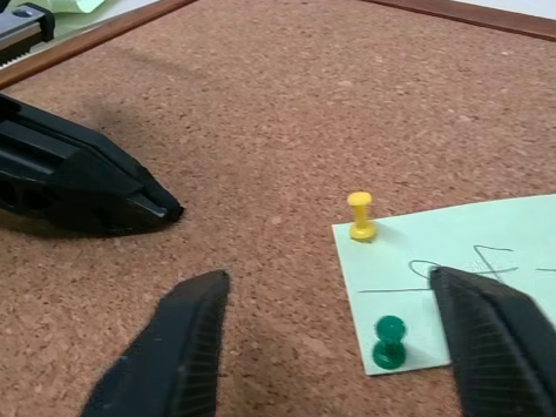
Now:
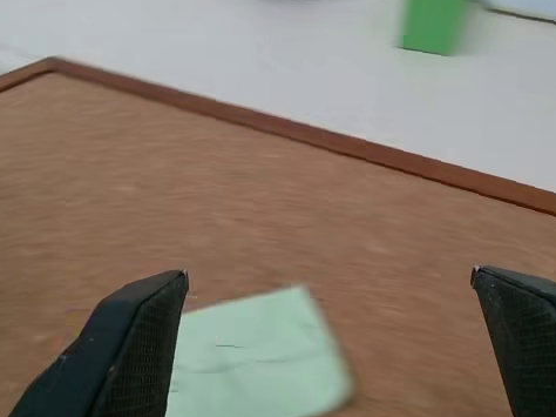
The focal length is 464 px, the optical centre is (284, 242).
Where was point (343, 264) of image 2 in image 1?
out of view
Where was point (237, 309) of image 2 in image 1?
[498, 210]
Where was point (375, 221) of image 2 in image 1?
out of view
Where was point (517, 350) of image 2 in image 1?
on the gripper
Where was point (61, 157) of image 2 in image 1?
[270, 54]
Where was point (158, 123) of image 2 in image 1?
[368, 22]
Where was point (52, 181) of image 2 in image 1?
[264, 75]
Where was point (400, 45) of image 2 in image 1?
out of view
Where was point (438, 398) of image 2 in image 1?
out of view
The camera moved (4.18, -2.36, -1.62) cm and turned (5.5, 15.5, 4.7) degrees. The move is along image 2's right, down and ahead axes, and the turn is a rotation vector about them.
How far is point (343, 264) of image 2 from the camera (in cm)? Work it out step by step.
In image 1: out of view, so can't triangulate
Depth by eye ≈ 18.8 cm
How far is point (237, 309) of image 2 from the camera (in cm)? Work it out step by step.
In image 1: (498, 210)
Lens distortion: small
Without the rotation = (498, 210) rotated by (-5.5, -15.5, -4.7) degrees = (358, 244)
Parallax in x = 358 − 237 = 121 px
Pixels from centre = 358 − 284 = 74 px
Depth = (focal length × move right − pixels from centre × move ahead) ÷ parallax = (464 × 4.18 − 74 × (-1.62)) ÷ 121 = (1939.52 − (-119.88)) ÷ 121 = 2059.4 ÷ 121 = 17.0 cm
